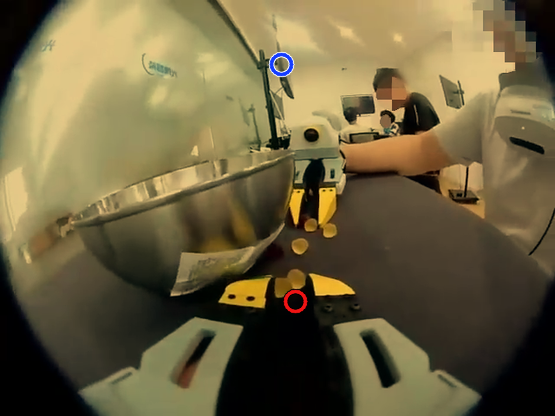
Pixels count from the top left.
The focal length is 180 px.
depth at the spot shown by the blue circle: 691 mm
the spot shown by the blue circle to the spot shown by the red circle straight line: 928 mm
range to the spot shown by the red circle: 118 mm
